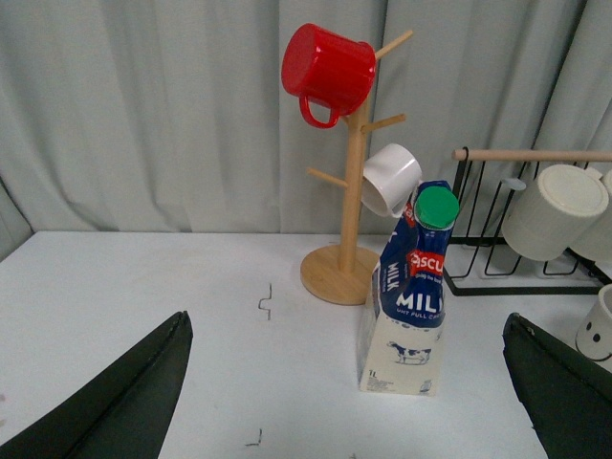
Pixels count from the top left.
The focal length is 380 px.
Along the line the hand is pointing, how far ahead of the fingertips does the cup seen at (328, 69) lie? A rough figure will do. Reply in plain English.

Close to 0.29 meters.

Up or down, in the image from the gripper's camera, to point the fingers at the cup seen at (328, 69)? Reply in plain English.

Nudge it up.

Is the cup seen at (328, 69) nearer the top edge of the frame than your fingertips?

Yes.

